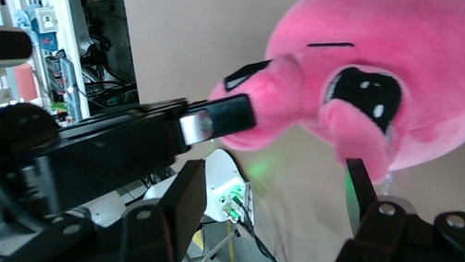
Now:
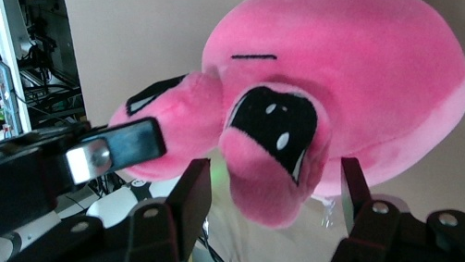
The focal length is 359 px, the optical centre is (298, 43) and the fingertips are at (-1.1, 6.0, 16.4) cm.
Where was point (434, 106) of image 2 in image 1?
out of view
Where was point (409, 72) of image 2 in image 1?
out of view
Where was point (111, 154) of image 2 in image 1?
[213, 123]
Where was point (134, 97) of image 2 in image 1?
[230, 77]
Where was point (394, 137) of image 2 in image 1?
[456, 114]
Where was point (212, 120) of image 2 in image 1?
[295, 99]
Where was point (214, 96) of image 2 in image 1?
[297, 78]
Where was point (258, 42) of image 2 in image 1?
[335, 31]
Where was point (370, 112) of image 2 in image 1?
[438, 92]
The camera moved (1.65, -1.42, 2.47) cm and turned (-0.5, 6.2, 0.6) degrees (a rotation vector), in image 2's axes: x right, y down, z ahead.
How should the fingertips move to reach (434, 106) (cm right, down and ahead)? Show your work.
Match in image 1: out of view, so can't triangulate
Depth ≈ 19.3 cm
Right of the camera = (x - centre x) × depth / focal length = (434 - 298) × 19.3 / 359 = 7.3 cm
Down from the camera = (y - centre y) × depth / focal length = (106 - 43) × 19.3 / 359 = 3.4 cm
From the fingertips = (right, down, depth) - fingertips = (7.3, 3.4, 19.3) - (-1.1, 6.0, 16.4) = (8.4, -2.6, 2.9) cm
Would the fingertips close on that exact spot? no
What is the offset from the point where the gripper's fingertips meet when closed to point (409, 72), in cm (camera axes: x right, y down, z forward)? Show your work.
Match in image 1: out of view, so can't triangulate
Depth ≈ 19.2 cm
Right of the camera = (x - centre x) × depth / focal length = (409 - 298) × 19.2 / 359 = 5.9 cm
Down from the camera = (y - centre y) × depth / focal length = (72 - 43) × 19.2 / 359 = 1.6 cm
From the fingertips = (right, down, depth) - fingertips = (5.9, 1.6, 19.2) - (-1.1, 6.0, 16.4) = (7.0, -4.4, 2.8) cm
Would the fingertips close on that exact spot? no
